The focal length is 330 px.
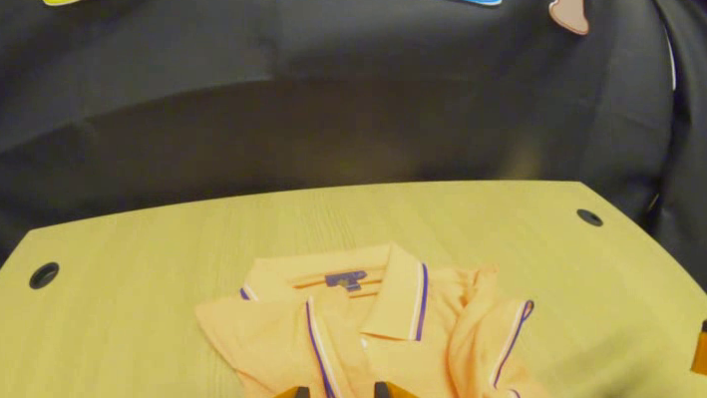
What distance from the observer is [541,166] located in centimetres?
53.3

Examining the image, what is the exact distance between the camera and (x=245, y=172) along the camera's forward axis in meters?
0.481

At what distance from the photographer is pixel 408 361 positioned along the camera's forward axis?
210 mm

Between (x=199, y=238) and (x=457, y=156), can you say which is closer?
(x=199, y=238)

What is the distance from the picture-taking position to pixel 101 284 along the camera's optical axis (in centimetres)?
26.6

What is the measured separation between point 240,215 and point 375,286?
0.226m

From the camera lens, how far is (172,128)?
41.3 cm

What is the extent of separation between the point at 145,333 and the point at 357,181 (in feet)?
1.352

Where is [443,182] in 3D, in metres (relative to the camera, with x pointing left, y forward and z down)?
(-0.157, 0.546, -0.038)

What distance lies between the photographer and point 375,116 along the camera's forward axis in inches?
19.50

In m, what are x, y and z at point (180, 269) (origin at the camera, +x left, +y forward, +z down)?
(0.187, 0.301, 0.080)

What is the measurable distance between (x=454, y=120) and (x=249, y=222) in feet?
1.187

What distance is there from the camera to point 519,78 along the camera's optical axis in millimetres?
441

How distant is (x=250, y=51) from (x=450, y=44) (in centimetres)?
29.6

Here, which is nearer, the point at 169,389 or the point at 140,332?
the point at 169,389

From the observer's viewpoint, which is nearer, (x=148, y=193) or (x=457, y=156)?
(x=148, y=193)

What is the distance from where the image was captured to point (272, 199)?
45.7 centimetres
